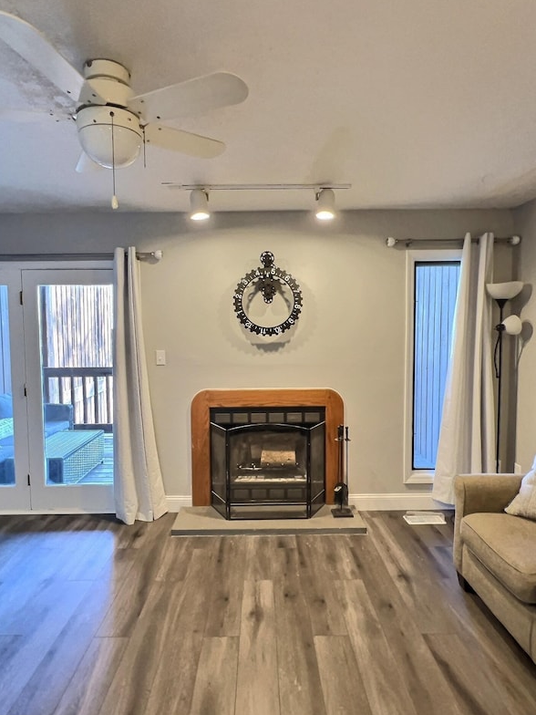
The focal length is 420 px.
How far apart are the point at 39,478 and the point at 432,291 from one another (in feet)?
12.1

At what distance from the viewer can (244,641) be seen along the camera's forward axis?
6.71 feet

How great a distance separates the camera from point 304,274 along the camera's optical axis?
3414mm

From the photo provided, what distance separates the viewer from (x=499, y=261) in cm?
344

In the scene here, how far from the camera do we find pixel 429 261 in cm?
351

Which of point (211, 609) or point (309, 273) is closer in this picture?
point (211, 609)

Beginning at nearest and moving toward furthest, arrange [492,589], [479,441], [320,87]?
[320,87]
[492,589]
[479,441]

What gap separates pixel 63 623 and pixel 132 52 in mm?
2628

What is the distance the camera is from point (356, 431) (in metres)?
3.51

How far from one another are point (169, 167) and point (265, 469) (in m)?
2.32

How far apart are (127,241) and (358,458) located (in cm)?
264

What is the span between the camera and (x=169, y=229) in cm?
338

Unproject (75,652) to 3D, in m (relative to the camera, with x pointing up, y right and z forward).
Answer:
(-1.40, -0.92, 1.97)

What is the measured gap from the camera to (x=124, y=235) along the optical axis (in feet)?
11.1

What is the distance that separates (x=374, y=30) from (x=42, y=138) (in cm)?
162

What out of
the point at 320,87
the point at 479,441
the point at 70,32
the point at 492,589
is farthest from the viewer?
the point at 479,441

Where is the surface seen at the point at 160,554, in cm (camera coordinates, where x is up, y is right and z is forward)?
(-135, -73, 284)

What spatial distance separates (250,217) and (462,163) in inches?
62.1

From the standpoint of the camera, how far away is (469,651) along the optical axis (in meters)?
1.98

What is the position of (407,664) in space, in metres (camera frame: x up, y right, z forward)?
(-1.38, 0.63, 1.90)

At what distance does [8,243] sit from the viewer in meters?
3.33

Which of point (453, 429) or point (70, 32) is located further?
point (453, 429)

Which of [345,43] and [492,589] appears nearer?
[345,43]
